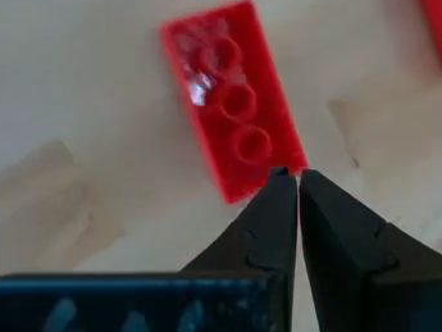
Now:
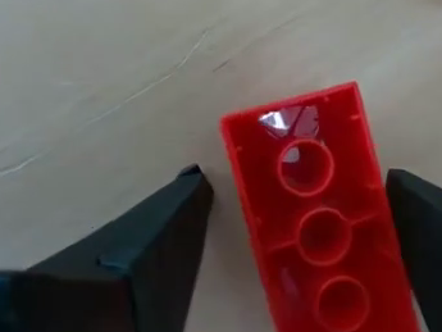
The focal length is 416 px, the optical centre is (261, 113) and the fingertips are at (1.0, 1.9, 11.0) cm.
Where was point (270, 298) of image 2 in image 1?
[205, 143]
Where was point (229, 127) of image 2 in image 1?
[167, 29]
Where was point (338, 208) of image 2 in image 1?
[247, 83]
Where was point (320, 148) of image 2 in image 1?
[231, 42]
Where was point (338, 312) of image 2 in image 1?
[251, 150]
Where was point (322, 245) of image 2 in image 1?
[237, 109]
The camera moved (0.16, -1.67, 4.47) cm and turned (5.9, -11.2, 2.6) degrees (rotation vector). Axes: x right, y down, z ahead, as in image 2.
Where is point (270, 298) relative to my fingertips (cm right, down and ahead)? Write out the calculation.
In image 1: (205, 143)
Lens distortion: small
Without the rotation = (205, 143) rotated by (-5.9, 11.2, -2.6) degrees = (289, 187)
Disparity in y = 187 - 298 = -111 px
Pixels from centre = 187 - 113 = 74 px
Depth = (focal length × move down - pixels from centre × move ahead) / disparity = (416 × (-1.67) - 74 × 4.47) / (-111) = (-694.72 - 330.78) / (-111) = -1025.5 / (-111) = 9.2 cm
Right of the camera = (x - centre x) × depth / focal length = (270 - 261) × 9.2 / 416 = 0.2 cm
Down from the camera = (y - centre y) × depth / focal length = (298 - 113) × 9.2 / 416 = 4.1 cm
Offset = (right, down, depth) - fingertips = (0.2, 4.1, 9.2) - (1.0, 1.9, 11.0) = (-0.8, 2.2, -1.8) cm
Is that point where the fingertips would close? maybe
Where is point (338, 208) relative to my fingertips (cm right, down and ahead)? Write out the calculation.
In image 1: (247, 83)
Lens distortion: small
Without the rotation = (247, 83) rotated by (-5.9, 11.2, -2.6) degrees = (329, 125)
Disparity in y = 125 - 208 = -83 px
Pixels from centre = 125 - 113 = 12 px
Depth = (focal length × move down - pixels from centre × move ahead) / disparity = (416 × (-1.67) - 12 × 4.47) / (-83) = (-694.72 - 53.64) / (-83) = -748.36 / (-83) = 9.0 cm
Right of the camera = (x - centre x) × depth / focal length = (338 - 261) × 9.0 / 416 = 1.7 cm
Down from the camera = (y - centre y) × depth / focal length = (208 - 113) × 9.0 / 416 = 2.1 cm
Offset = (right, down, depth) - fingertips = (1.7, 2.1, 9.0) - (1.0, 1.9, 11.0) = (0.7, 0.2, -2.0) cm
Is that point where the fingertips would close? yes
